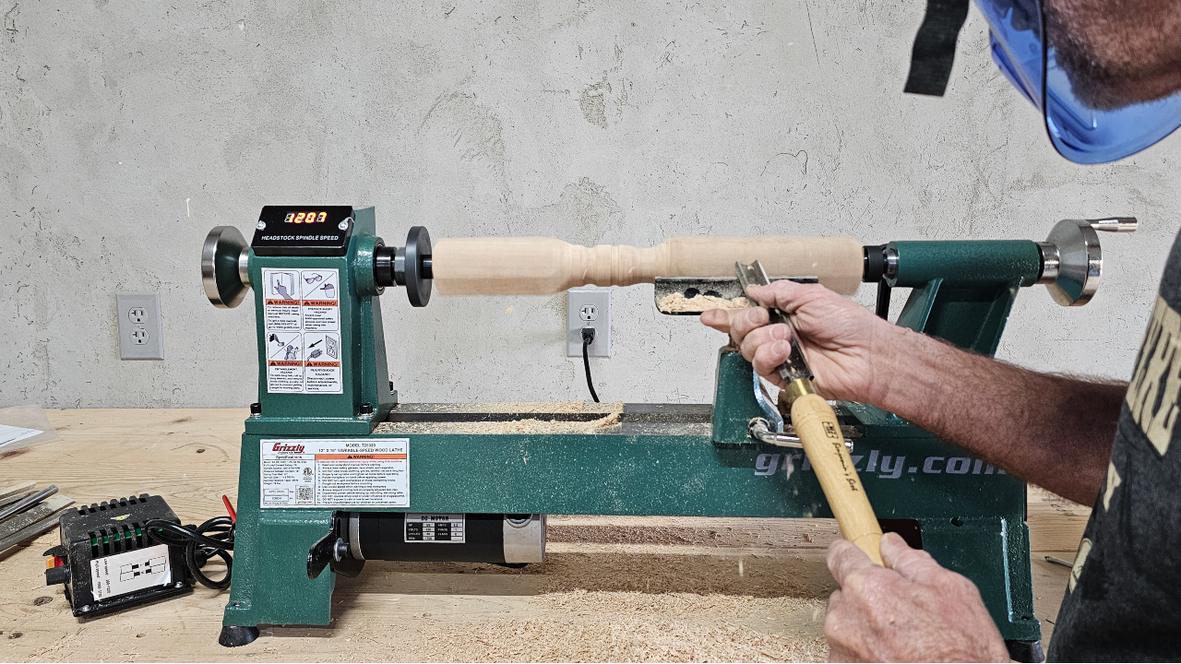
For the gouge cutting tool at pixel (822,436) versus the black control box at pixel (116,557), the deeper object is the black control box.
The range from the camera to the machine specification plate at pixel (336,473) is 92.1 cm.
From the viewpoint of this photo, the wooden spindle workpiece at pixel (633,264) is 87.8 cm away.
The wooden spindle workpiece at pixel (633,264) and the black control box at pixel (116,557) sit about 58.3 cm from each other.
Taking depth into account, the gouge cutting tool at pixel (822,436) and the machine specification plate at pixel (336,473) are 47.0 cm apart.
